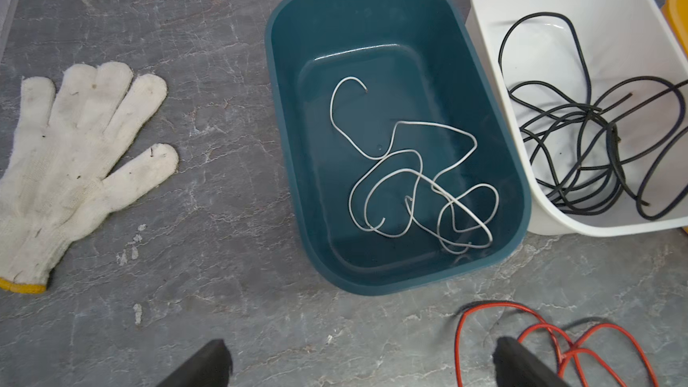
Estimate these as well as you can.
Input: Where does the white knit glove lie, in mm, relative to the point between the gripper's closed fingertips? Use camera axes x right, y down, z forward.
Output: [-267, -59, 144]
